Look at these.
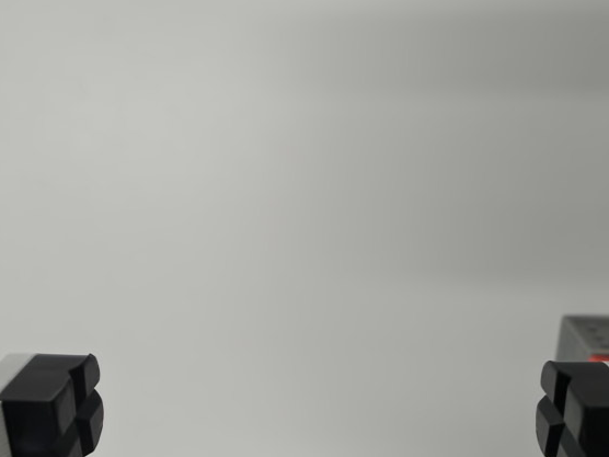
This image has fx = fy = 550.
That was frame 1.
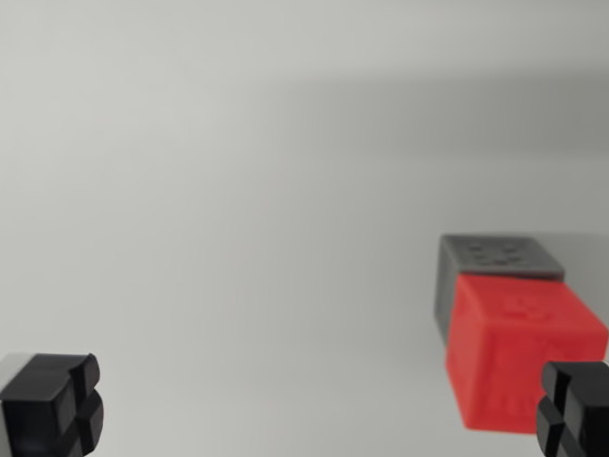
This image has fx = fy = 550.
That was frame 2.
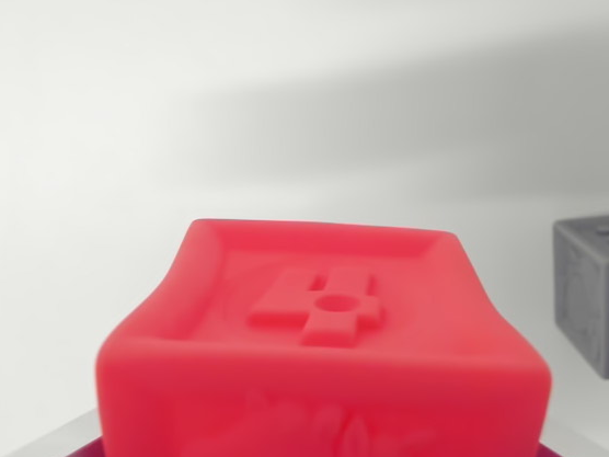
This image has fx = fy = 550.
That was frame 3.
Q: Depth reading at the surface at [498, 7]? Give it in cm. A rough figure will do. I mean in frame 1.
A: Approx. 36 centimetres
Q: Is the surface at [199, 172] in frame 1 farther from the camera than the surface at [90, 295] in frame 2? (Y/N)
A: Y
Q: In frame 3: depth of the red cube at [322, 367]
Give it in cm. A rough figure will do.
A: Approx. 7 centimetres
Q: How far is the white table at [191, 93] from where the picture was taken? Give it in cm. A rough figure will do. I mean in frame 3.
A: Approx. 25 centimetres
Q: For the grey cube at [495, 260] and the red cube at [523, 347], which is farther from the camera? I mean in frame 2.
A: The grey cube
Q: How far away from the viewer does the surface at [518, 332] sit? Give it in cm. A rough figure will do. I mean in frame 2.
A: Approx. 23 centimetres
